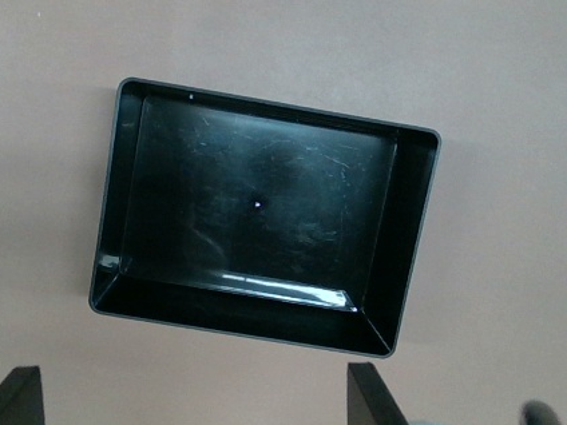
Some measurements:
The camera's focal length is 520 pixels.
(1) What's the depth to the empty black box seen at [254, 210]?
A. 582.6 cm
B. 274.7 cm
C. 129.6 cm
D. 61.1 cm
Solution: D
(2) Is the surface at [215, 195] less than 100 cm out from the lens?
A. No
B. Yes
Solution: B
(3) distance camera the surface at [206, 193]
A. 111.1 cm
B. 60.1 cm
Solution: B
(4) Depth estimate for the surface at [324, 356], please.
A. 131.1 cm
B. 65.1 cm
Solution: B
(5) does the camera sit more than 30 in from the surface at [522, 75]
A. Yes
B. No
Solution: B
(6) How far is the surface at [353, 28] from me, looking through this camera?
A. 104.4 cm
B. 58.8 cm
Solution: B
